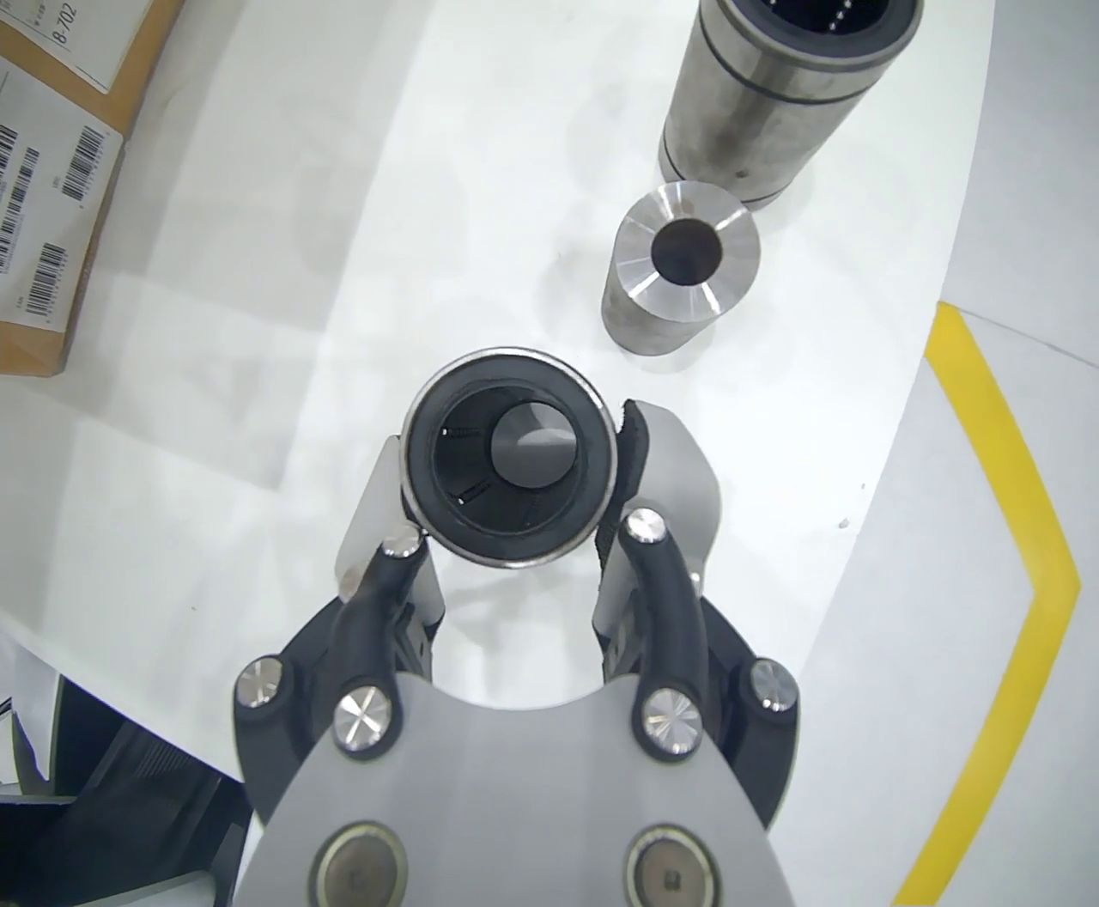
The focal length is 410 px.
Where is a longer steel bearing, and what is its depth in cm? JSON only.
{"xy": [786, 88], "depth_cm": 9.0}
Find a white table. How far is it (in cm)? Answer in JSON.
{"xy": [258, 362], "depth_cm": 17.6}
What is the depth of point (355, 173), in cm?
16.9
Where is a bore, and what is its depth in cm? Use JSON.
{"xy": [679, 267], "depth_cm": 11.5}
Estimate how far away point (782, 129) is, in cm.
10.3
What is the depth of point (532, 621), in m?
0.163
